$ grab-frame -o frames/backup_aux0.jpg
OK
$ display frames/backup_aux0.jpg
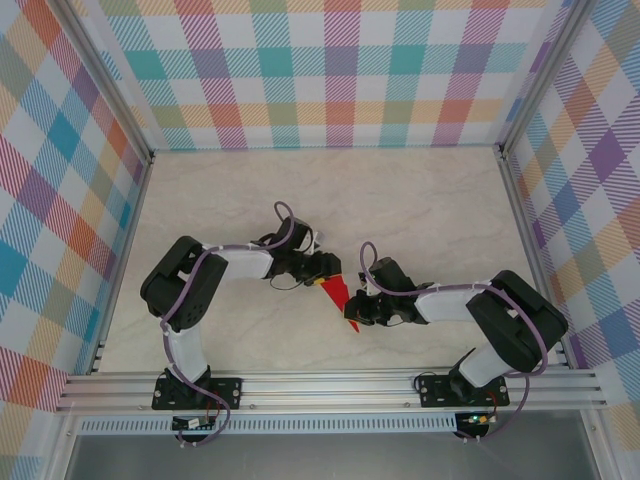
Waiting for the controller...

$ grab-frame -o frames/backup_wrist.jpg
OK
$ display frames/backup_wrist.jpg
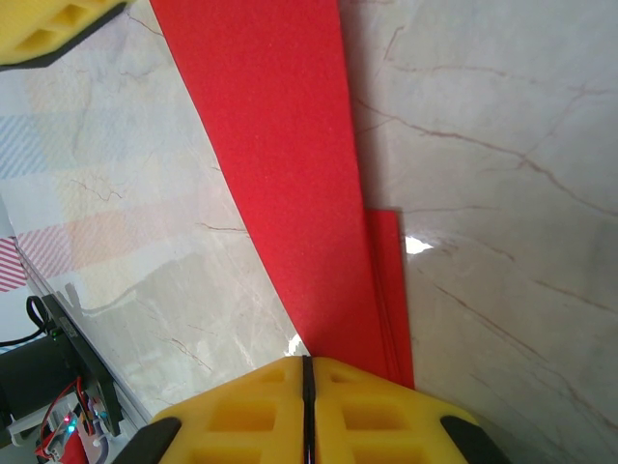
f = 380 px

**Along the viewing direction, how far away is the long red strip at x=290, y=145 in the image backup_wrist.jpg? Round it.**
About 3 inches from the camera.

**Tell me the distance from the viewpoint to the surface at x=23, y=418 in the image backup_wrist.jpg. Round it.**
13 inches, roughly.

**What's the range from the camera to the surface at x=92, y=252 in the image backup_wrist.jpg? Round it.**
9 inches, roughly.

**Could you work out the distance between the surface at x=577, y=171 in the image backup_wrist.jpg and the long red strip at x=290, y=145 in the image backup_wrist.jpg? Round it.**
Straight line: 2 inches.

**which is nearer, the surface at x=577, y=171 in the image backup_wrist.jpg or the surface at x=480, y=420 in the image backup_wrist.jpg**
The surface at x=577, y=171 in the image backup_wrist.jpg is nearer the lens.

